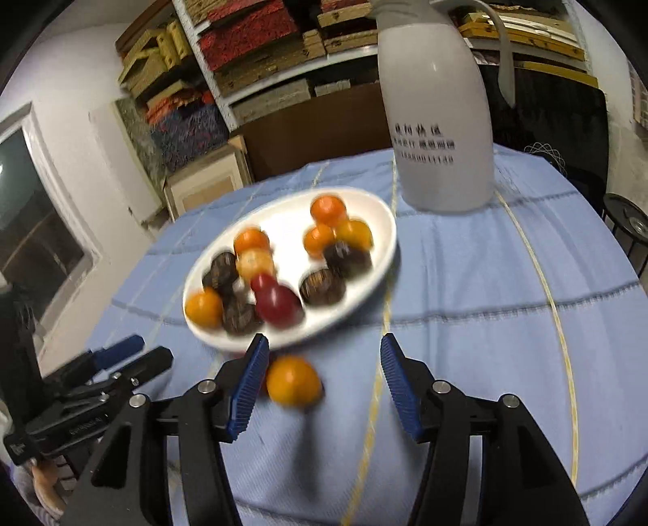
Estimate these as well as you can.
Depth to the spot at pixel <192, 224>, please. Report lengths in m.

0.55 m

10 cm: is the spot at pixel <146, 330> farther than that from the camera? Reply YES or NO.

YES

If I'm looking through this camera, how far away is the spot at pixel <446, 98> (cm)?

19 cm

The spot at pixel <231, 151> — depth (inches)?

41 in

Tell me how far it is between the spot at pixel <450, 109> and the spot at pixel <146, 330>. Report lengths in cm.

49 cm

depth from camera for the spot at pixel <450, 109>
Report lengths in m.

0.19 m

